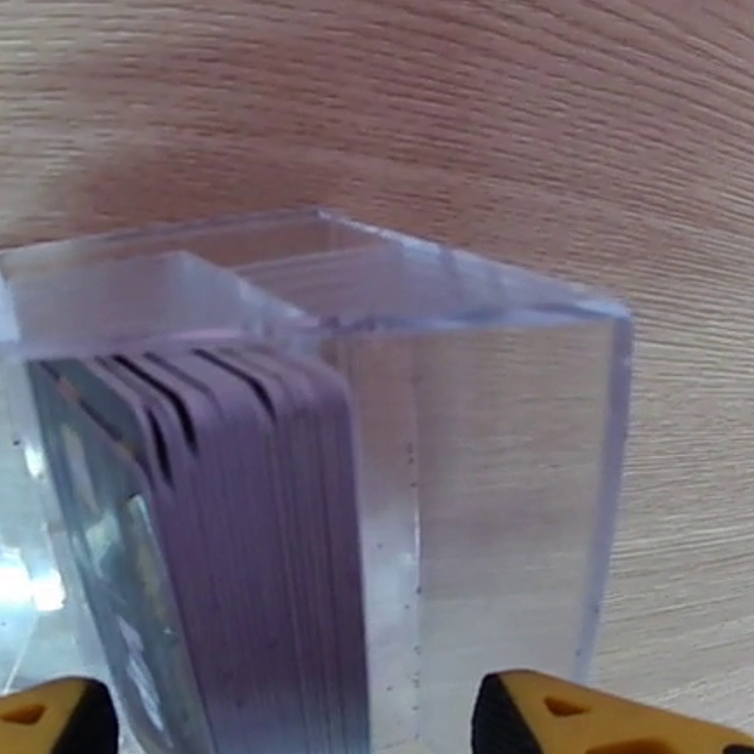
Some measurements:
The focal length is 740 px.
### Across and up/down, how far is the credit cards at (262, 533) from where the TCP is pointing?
You'd go 0.2 inches left and 1.4 inches up.

